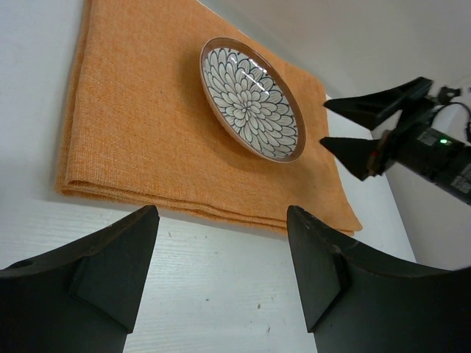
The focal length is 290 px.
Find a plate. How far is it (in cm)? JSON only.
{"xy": [252, 99], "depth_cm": 44.9}
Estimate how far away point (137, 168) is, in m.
0.255
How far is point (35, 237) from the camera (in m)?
0.205
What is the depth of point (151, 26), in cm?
36.1
